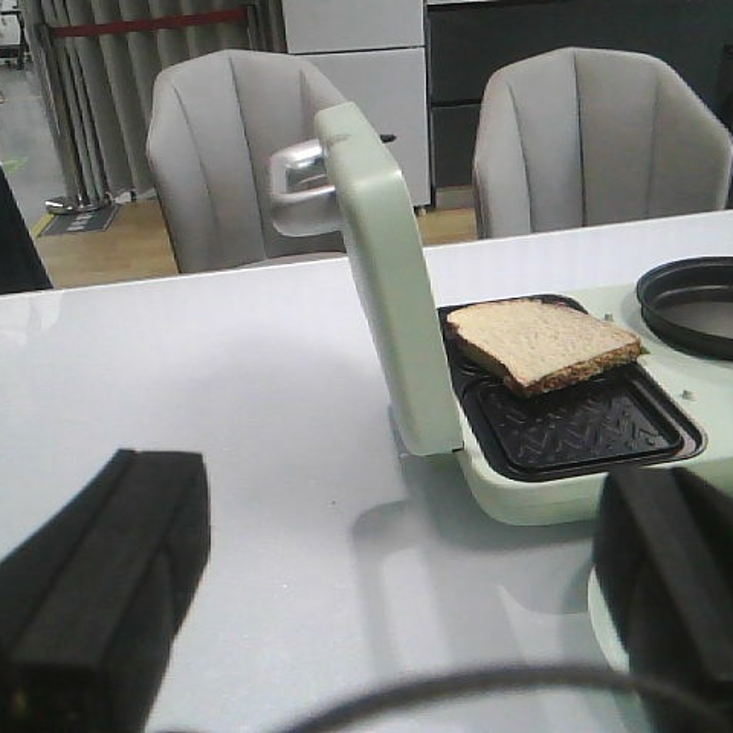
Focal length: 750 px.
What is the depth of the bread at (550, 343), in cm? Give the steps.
True size: about 12.2 cm
Endpoints: (466, 353), (634, 335)
Size in pixels = sqrt((634 - 466)^2 + (353 - 335)^2) = 169 px
Distance from the camera = focal length * true size / size in pixels = 750 * 12.2 / 169 = 54.1 cm
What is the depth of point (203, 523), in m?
0.102
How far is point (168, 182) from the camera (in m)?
1.542
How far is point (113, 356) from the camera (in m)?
0.730
